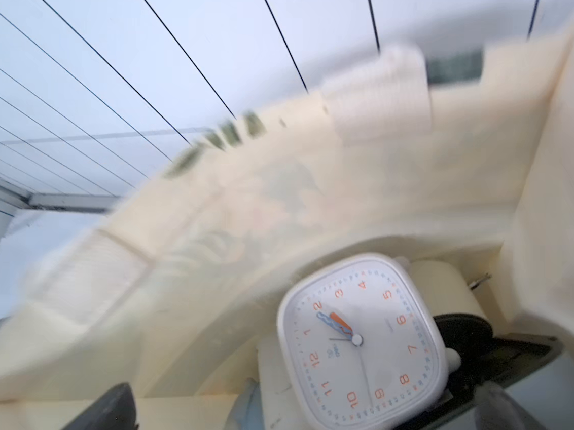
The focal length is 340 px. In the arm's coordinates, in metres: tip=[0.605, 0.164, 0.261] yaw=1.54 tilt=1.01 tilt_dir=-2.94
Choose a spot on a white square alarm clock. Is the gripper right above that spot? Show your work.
White square alarm clock: pixel (364, 347)
Going straight down, the gripper lands at: (369, 406)
Error right in the picture ≈ -0.001 m
Error up in the picture ≈ 0.026 m
Picture right, in the arm's axes = (cos(yaw), sin(yaw)) = (cos(1.54), sin(1.54)) = (0.031, 1.000)
Picture up, in the arm's axes = (-sin(yaw), cos(yaw)) = (-1.000, 0.031)
Move = error right × picture right + error up × picture up = -0.001 × (0.031, 1.000) + 0.026 × (-1.000, 0.031) = (-0.026, 0.000) m
Goal = tip + move = (0.605, 0.164) + (-0.026, 0.000) = (0.579, 0.164) m
Length of the move = √((-0.026)² + 0.000²) = 0.026 m
Lined up (within 0.02 m)? 0.026 ≥ 0.02, so no
